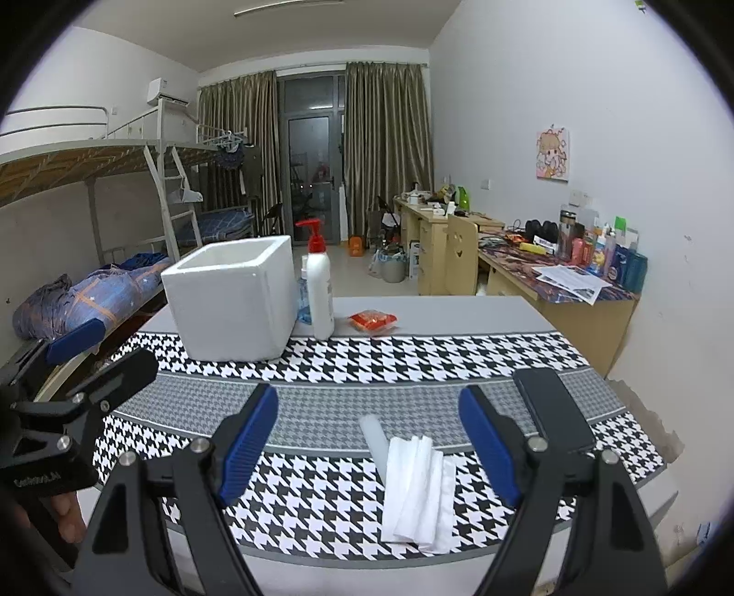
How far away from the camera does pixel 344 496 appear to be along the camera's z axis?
22.8 cm

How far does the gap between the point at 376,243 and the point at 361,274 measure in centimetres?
81.5

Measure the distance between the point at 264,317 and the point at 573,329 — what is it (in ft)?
2.81

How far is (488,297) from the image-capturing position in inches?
24.98

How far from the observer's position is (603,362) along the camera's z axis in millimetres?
837

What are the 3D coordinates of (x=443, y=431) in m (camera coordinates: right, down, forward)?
(0.089, 0.139, 0.300)

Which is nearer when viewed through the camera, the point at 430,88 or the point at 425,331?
the point at 425,331

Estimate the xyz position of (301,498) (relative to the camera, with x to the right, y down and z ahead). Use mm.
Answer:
(-64, 180, 224)

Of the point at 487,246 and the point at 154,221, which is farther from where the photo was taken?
the point at 154,221

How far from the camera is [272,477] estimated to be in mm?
242

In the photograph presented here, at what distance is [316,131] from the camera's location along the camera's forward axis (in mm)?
3329

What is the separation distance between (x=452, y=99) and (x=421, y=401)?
10.713 feet

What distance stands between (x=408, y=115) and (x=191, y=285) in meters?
3.91

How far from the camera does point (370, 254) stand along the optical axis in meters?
3.56

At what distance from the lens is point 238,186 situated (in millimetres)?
3387

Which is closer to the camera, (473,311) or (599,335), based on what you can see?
(473,311)

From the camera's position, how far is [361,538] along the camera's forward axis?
0.19m
